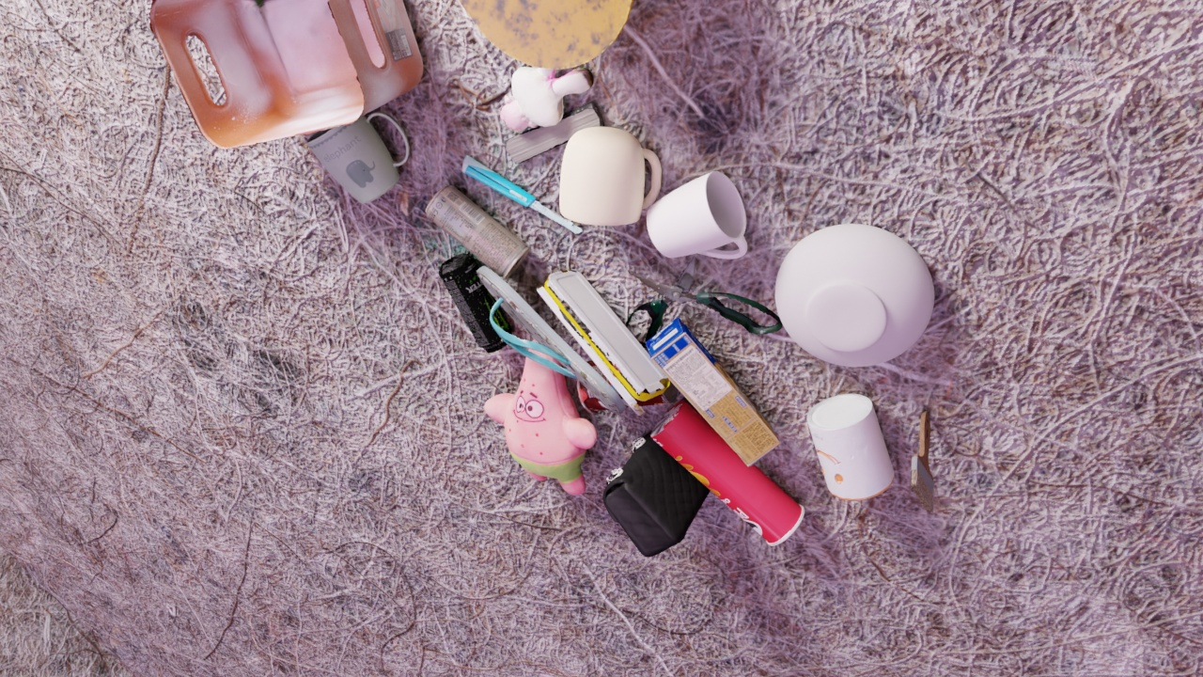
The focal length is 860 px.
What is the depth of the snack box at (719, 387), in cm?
108.3
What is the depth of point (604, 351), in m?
1.053
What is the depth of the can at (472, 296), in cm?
118.2
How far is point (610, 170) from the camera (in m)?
0.942
